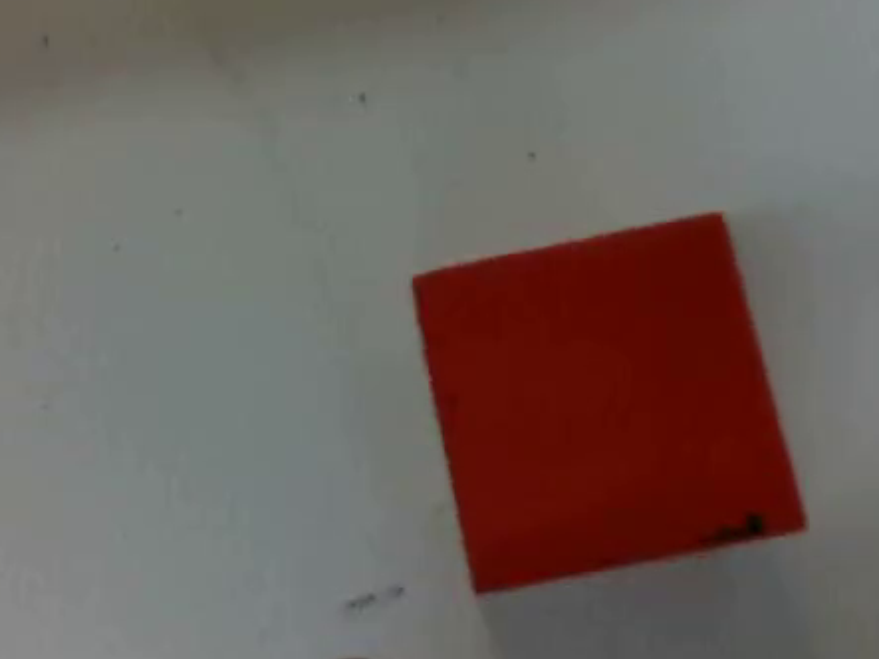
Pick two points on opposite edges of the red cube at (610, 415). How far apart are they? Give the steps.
Actual size: about 4.8 cm
Opposite edges: (575, 240), (640, 561)
Size in pixels = sqrt((640 - 575)^2 + (561 - 240)^2) = 328 px
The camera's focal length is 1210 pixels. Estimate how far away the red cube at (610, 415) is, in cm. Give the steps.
Distance from the camera = focal length * actual size / size in pixels = 1210 * 4.8 / 328 = 17.7 cm
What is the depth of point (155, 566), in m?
0.223
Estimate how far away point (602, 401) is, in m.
0.175
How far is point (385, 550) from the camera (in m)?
0.224
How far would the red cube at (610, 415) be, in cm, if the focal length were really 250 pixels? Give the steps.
Distance from the camera = focal length * actual size / size in pixels = 250 * 4.8 / 328 = 3.7 cm
